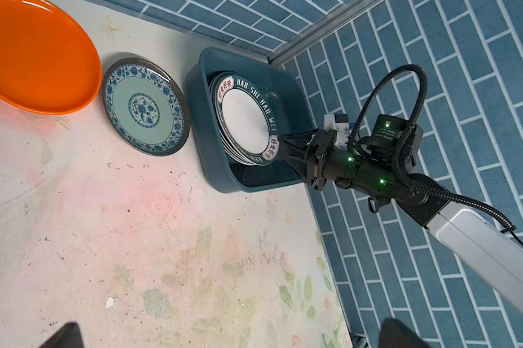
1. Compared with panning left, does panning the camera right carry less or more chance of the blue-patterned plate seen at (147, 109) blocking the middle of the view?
less
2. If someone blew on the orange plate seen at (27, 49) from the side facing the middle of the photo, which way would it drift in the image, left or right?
left
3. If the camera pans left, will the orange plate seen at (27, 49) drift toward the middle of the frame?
yes
